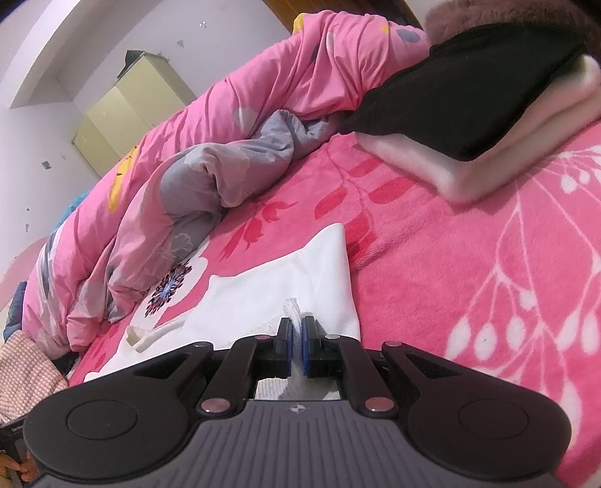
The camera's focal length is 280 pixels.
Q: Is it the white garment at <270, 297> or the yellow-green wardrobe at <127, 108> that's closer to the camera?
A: the white garment
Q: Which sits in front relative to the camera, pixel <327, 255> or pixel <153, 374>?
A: pixel <153, 374>
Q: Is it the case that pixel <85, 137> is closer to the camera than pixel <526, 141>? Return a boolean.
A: false
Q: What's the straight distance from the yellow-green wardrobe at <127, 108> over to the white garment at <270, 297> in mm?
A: about 2358 millimetres
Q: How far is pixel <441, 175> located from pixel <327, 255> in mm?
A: about 93 millimetres
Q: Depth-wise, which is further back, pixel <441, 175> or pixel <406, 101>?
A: pixel <406, 101>
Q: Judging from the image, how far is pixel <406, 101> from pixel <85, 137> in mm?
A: about 2637 millimetres
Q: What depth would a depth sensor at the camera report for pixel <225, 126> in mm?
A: about 483 millimetres
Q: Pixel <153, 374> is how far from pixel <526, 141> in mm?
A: about 224 millimetres
